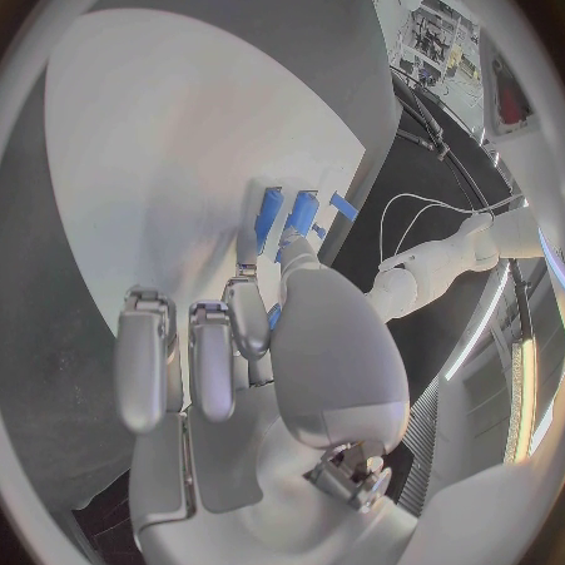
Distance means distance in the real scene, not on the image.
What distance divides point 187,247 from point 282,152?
89mm

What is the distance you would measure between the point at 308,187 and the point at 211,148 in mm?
127

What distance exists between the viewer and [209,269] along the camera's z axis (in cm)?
12.4

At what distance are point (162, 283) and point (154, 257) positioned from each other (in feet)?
0.062

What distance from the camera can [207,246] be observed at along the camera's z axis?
4.27 inches

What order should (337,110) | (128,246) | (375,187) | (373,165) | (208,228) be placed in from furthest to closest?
(375,187)
(373,165)
(337,110)
(208,228)
(128,246)

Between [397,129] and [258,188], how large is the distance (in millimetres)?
733

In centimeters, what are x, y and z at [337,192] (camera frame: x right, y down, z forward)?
(9.4, -12.2, 26.4)

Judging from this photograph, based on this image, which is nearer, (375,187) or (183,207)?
(183,207)

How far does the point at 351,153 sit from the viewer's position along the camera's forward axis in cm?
22.7

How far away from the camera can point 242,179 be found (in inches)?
3.98

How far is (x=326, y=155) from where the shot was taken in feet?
0.558

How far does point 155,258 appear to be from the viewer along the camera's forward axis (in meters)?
0.079

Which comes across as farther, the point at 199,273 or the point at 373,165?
the point at 373,165

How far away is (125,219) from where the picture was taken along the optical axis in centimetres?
5.5

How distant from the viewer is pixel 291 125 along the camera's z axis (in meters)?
0.106

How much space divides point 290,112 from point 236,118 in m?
0.047

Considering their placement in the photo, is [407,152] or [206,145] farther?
[407,152]

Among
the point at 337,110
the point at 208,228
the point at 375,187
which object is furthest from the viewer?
the point at 375,187

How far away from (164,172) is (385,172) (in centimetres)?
74.7

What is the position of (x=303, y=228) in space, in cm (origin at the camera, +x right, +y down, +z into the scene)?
(2.0, -4.1, 15.6)

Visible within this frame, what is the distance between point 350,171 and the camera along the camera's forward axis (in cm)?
26.4

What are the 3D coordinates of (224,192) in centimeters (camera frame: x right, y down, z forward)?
(-3.6, -4.5, 9.6)
